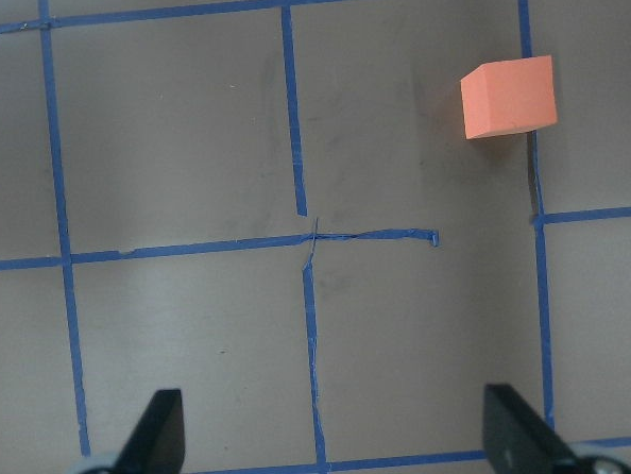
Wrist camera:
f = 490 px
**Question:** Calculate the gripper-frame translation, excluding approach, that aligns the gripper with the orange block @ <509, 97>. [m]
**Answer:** 0.176 metres right, 0.137 metres up

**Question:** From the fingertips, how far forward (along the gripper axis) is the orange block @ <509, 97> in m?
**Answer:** 0.291 metres

